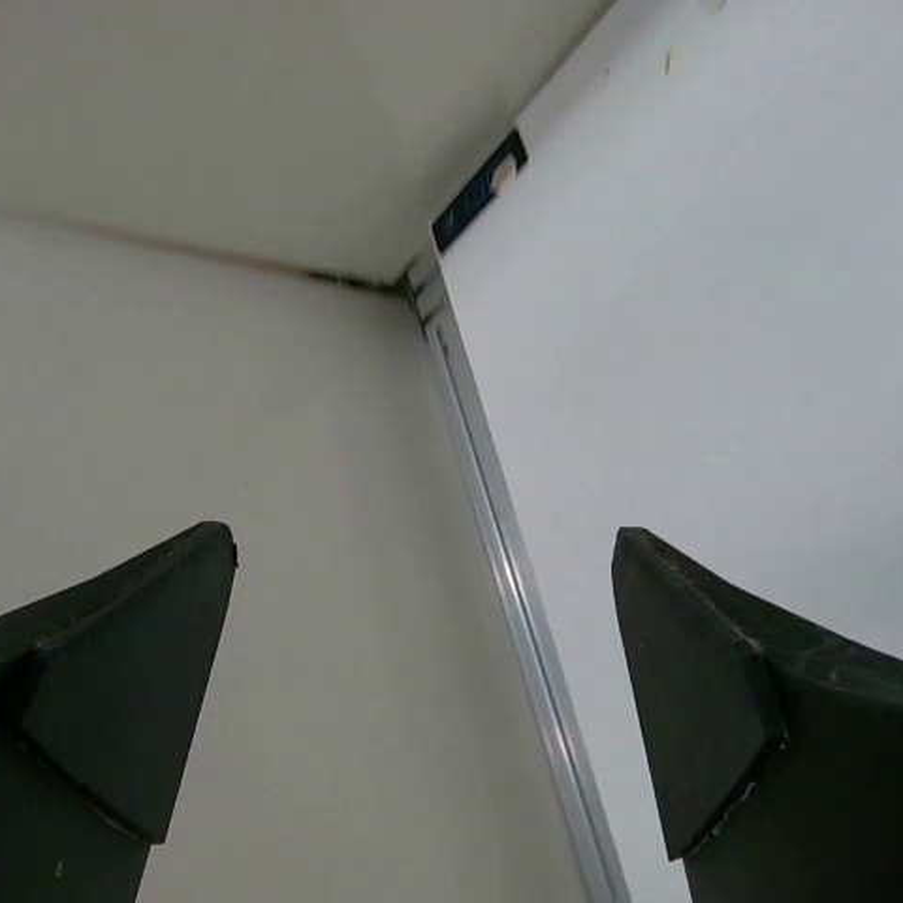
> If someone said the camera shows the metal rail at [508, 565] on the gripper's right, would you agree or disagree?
agree
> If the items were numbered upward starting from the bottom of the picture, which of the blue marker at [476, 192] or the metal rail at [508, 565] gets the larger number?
the blue marker
